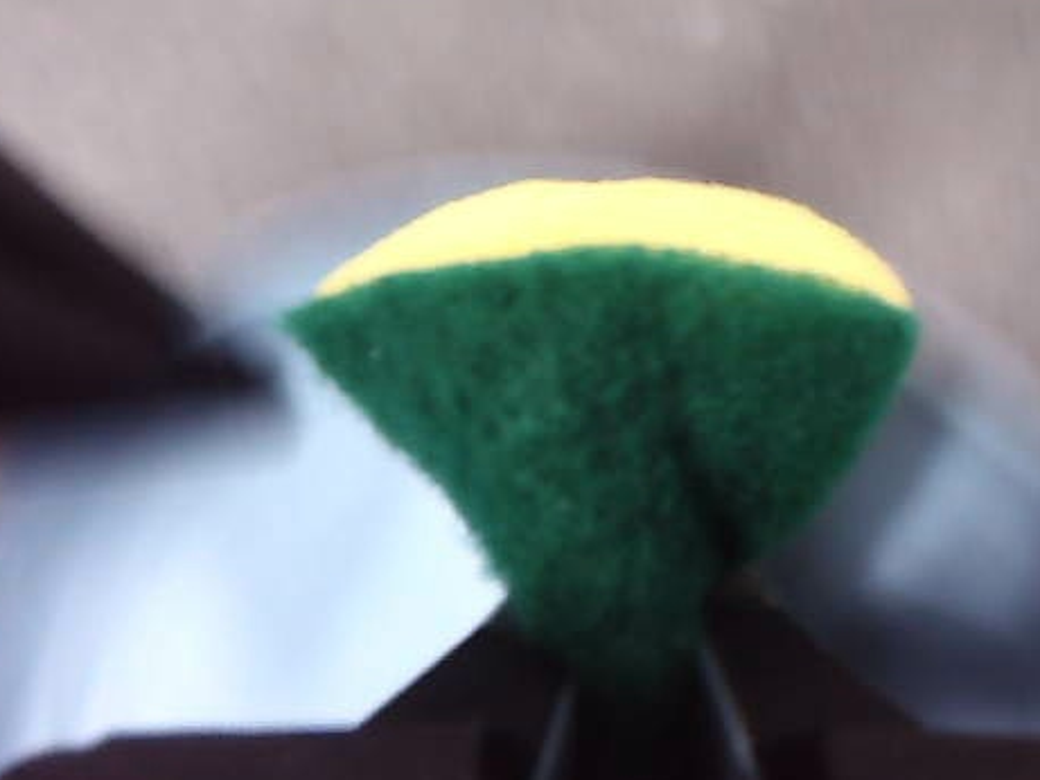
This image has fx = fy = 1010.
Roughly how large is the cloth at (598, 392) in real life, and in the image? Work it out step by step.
Real size ≈ 4.7 cm
Opposite edges: (455, 506), (821, 216)
Size in the image = √((821 − 455)² + (506 − 216)²) = 467 px
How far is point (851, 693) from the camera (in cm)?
8.6
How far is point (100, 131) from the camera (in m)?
0.459
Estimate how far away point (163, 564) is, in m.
0.219
